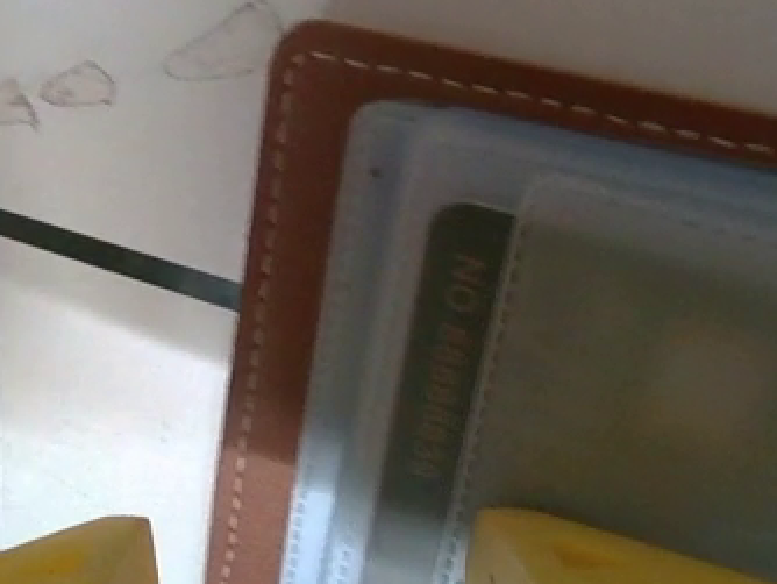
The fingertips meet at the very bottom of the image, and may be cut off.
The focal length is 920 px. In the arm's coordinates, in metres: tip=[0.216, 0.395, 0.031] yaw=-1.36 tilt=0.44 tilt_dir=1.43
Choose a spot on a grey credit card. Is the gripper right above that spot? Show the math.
Grey credit card: pixel (717, 401)
Where the gripper would land: (337, 533)
Gap right in the image ≈ 0.035 m
Gap up in the image ≈ 0.023 m
Image right, in the arm's axes = (cos(yaw), sin(yaw)) = (cos(-1.36), sin(-1.36)) = (0.209, -0.978)
Image up, in the arm's axes = (-sin(yaw), cos(yaw)) = (0.978, 0.209)
Move = gap right × image right + gap up × image up = 0.035 × (0.209, -0.978) + 0.023 × (0.978, 0.209) = (0.030, -0.029) m
Target = tip + move = (0.216, 0.395) + (0.030, -0.029) = (0.246, 0.366) m
Length of the move = √(0.030² + (-0.029)²) = 0.042 m
Lined up (within 0.02 m)? 0.042 ≥ 0.02, so no
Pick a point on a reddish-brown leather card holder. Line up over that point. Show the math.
Reddish-brown leather card holder: pixel (275, 354)
Where the gripper would land: (337, 533)
Gap right in the image ≈ -0.010 m
Gap up in the image ≈ 0.017 m
Image right, in the arm's axes = (cos(yaw), sin(yaw)) = (cos(-1.36), sin(-1.36)) = (0.209, -0.978)
Image up, in the arm's axes = (-sin(yaw), cos(yaw)) = (0.978, 0.209)
Move = gap right × image right + gap up × image up = -0.010 × (0.209, -0.978) + 0.017 × (0.978, 0.209) = (0.015, 0.013) m
Target = tip + move = (0.216, 0.395) + (0.015, 0.013) = (0.231, 0.408) m
Length of the move = √(0.015² + 0.013²) = 0.01985 m
Already lined up (within 0.02 m)? 0.01985 < 0.02, so yes
